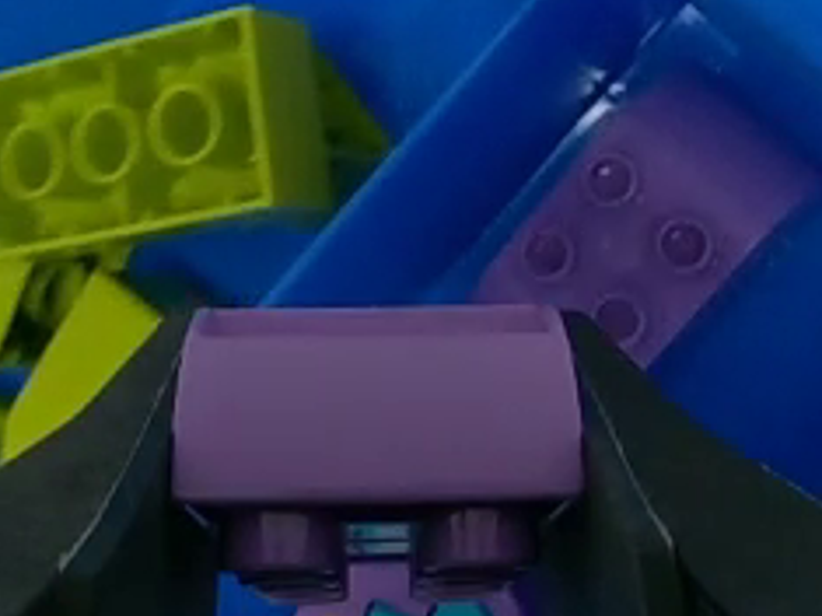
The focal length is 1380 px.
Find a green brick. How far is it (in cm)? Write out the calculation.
Pixel: (166, 131)
Edges: (119, 41), (156, 237)
Size in the image = √((156 - 119)² + (237 - 41)²) = 199 px
Actual size ≈ 3.2 cm
Depth = focal length · actual size / size in the image = 1380 · 3.2 / 199 = 22.2 cm
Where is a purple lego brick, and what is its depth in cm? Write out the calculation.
Pixel: (673, 190)
Edges: (568, 173), (715, 291)
Size in the image = √((715 - 568)² + (291 - 173)²) = 189 px
Actual size ≈ 3.1 cm
Depth = focal length · actual size / size in the image = 1380 · 3.1 / 189 = 22.6 cm
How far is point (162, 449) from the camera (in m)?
0.105
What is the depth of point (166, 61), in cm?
22.3
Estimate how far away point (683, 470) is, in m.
0.097
